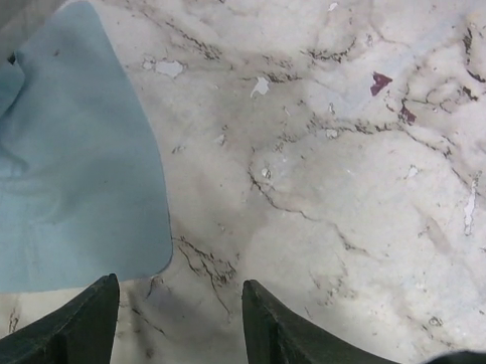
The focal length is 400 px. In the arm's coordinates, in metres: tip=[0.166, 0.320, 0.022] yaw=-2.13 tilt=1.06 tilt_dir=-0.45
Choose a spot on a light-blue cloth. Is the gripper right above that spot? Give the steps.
Light-blue cloth: pixel (34, 189)
Going straight down, the gripper lands at: (184, 291)
Gap right in the image ≈ -0.069 m
Gap up in the image ≈ 0.049 m
Image right, in the arm's axes = (cos(yaw), sin(yaw)) = (cos(-2.13), sin(-2.13)) = (-0.531, -0.848)
Image up, in the arm's axes = (-sin(yaw), cos(yaw)) = (0.848, -0.531)
Move = gap right × image right + gap up × image up = -0.069 × (-0.531, -0.848) + 0.049 × (0.848, -0.531) = (0.078, 0.032) m
New position = tip + move = (0.166, 0.320) + (0.078, 0.032) = (0.244, 0.352) m
Length of the move = √(0.078² + 0.032²) = 0.084 m
Lined up (within 0.02 m)? 0.084 ≥ 0.02, so no
